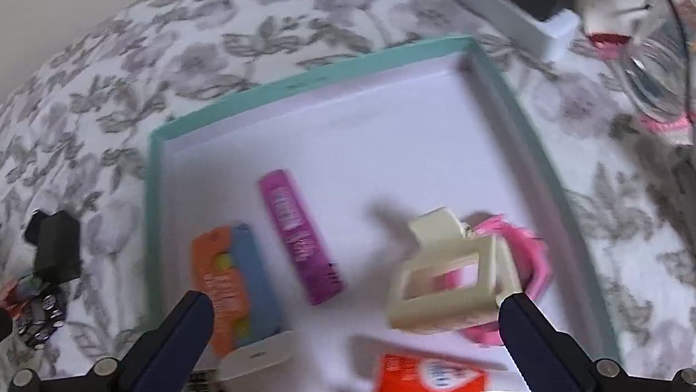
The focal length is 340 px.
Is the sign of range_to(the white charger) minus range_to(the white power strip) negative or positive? negative
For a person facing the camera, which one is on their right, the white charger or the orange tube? the white charger
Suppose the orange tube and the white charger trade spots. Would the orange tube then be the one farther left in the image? yes
